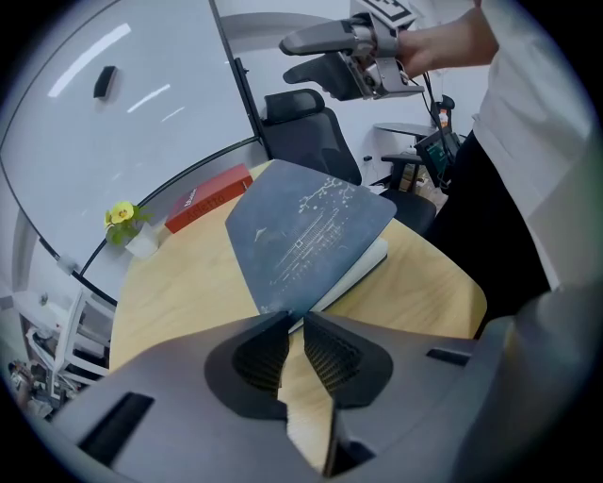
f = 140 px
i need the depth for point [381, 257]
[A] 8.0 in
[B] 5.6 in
B

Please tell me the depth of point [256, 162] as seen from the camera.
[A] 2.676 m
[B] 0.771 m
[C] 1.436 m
B

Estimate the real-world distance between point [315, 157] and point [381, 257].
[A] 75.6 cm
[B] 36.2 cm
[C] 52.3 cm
A

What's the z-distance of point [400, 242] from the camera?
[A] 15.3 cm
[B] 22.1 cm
A

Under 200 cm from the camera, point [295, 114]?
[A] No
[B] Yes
B

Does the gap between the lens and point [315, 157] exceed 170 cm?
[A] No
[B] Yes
A

